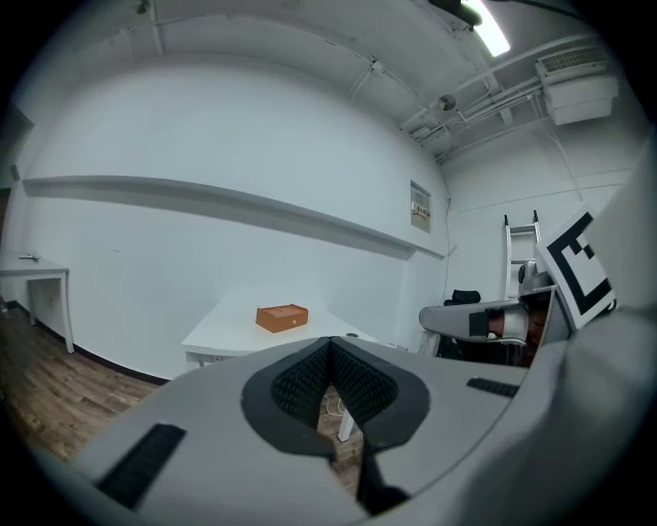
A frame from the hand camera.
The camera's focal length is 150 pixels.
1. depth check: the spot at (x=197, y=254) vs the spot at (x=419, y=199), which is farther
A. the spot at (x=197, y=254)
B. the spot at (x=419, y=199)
B.
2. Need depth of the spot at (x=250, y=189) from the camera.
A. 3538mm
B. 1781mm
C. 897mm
C.
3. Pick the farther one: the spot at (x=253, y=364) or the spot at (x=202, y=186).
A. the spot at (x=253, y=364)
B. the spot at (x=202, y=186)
B.
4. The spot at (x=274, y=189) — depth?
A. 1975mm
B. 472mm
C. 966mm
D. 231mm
C.
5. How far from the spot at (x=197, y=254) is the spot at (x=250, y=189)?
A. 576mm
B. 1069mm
A.
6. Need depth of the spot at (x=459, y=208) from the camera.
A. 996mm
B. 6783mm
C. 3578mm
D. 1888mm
D.
